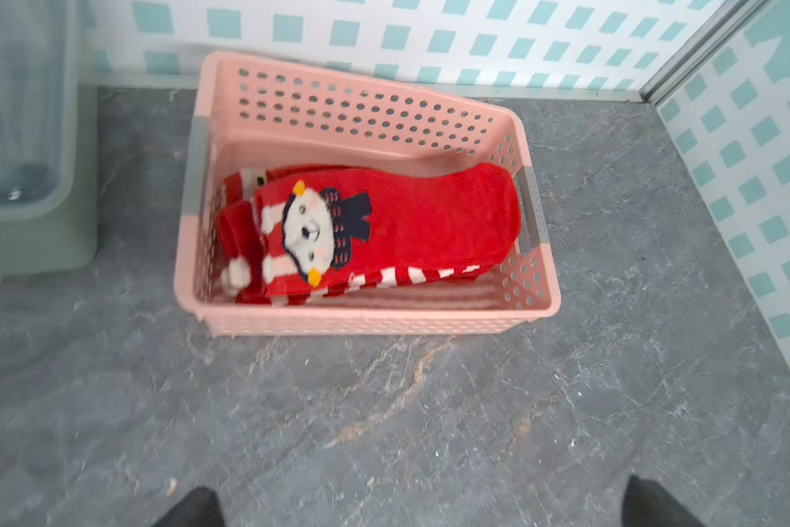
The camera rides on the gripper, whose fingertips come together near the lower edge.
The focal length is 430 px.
> Does the pink basket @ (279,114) appear on the right-hand side relative to the gripper? Format: JSON
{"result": false}
> I need the approach-axis distance from the fingertips to the pink basket. [cm] A rough figure will do. Format: JSON
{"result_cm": 36}
> Up or down in my own frame, to aim at the pink basket? Format: JSON
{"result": "up"}
